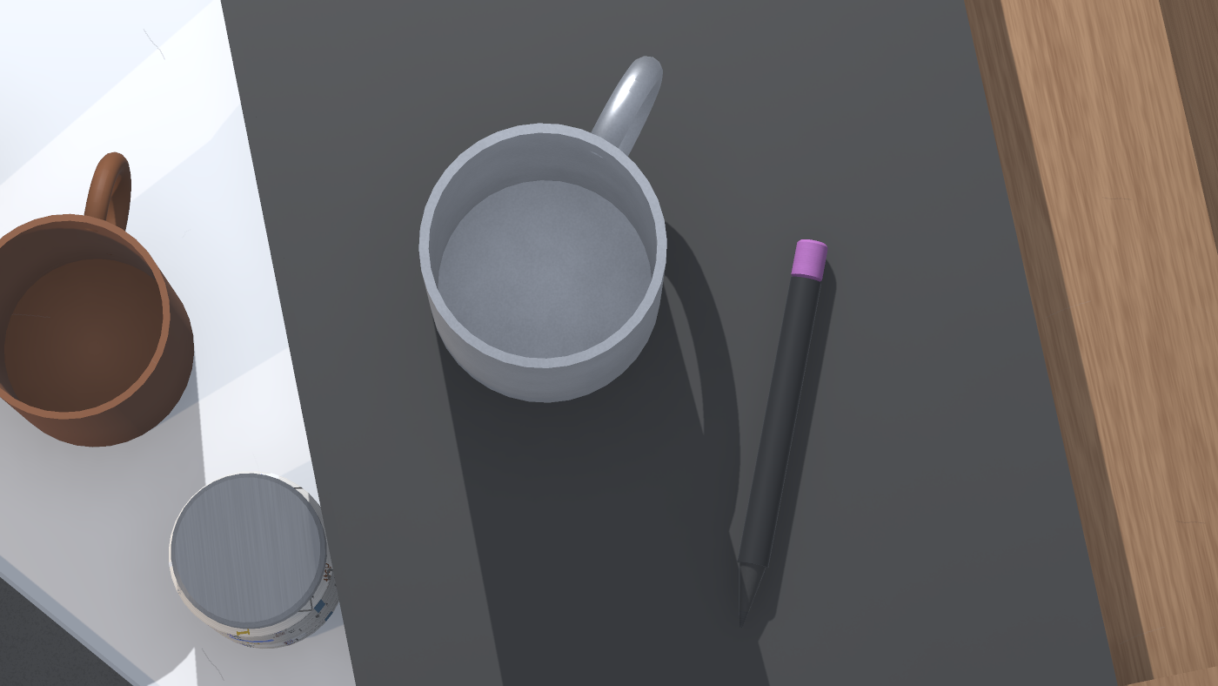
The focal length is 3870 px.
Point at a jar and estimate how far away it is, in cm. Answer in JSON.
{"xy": [254, 560], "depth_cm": 163.5}
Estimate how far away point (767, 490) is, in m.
1.251
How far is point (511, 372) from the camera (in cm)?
120.0
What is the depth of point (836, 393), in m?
1.266
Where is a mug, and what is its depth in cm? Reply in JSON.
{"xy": [549, 251], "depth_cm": 126.8}
